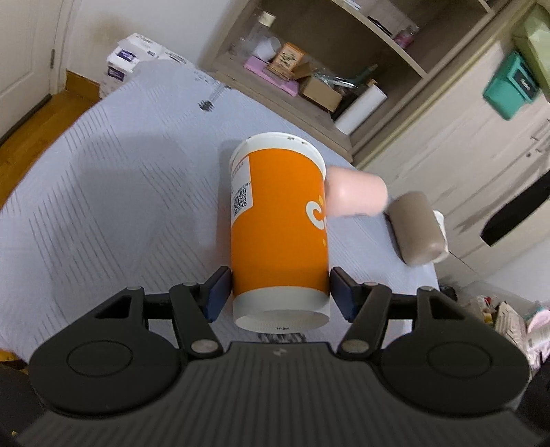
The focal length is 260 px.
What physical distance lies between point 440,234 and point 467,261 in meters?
0.940

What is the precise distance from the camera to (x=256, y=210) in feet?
0.496

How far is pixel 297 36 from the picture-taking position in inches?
28.28

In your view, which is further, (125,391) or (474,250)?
(474,250)

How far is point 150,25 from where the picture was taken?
738 mm

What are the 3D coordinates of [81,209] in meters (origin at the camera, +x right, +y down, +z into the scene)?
(-0.144, -0.001, 0.148)

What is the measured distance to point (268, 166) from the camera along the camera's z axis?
16.4 centimetres

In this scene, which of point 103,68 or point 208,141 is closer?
point 208,141

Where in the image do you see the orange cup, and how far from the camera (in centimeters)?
[278,224], 14.4 centimeters

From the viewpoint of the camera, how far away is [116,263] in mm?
147

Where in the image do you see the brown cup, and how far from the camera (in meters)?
(418, 230), 0.344 meters

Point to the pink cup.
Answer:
(358, 196)

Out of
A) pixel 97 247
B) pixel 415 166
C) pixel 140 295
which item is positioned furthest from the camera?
pixel 415 166

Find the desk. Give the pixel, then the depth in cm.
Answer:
(103, 206), 16.0 cm

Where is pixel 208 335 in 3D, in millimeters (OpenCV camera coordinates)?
(-20, 36, 66)

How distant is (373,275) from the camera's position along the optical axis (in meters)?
0.301

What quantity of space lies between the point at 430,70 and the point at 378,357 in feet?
2.308

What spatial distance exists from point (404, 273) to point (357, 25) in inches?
30.46

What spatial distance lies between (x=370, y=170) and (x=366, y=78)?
13.85 inches

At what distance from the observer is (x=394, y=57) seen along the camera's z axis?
0.681 metres

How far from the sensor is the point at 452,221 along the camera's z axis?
78.4 centimetres
